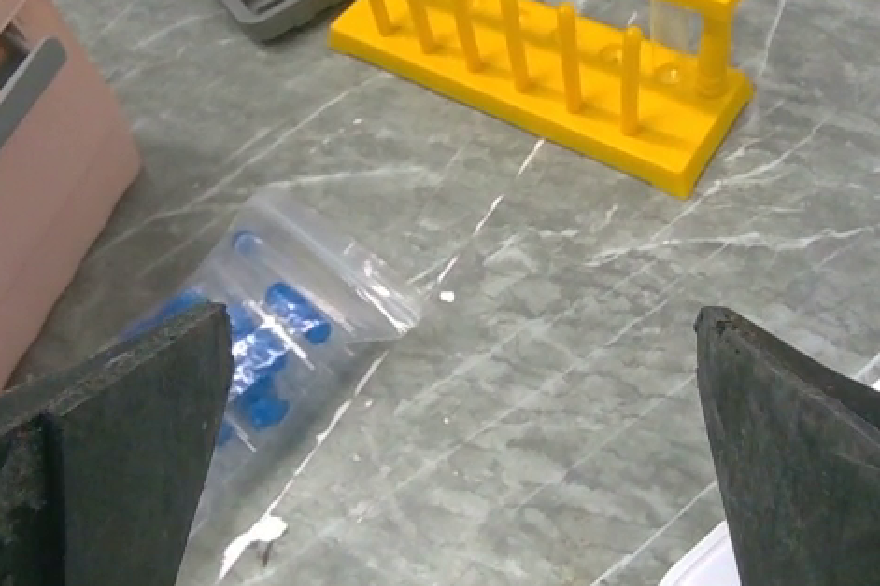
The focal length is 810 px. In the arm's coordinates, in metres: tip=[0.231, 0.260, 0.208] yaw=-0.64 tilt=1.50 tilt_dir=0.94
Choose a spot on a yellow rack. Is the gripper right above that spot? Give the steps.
Yellow rack: at (638, 105)
Where the gripper would land: (568, 573)
Gap right in the image ≈ 0.048 m
Gap up in the image ≈ 0.200 m
Image right, in the arm's axes = (cos(yaw), sin(yaw)) = (cos(-0.64), sin(-0.64)) = (0.802, -0.597)
Image up, in the arm's axes = (-sin(yaw), cos(yaw)) = (0.597, 0.802)
Move = gap right × image right + gap up × image up = 0.048 × (0.802, -0.597) + 0.200 × (0.597, 0.802) = (0.158, 0.132) m
Goal = tip + move = (0.231, 0.260) + (0.158, 0.132) = (0.389, 0.392) m
Distance to move = √(0.158² + 0.132²) = 0.206 m
Lined up (within 0.02 m)? 0.206 ≥ 0.02, so no
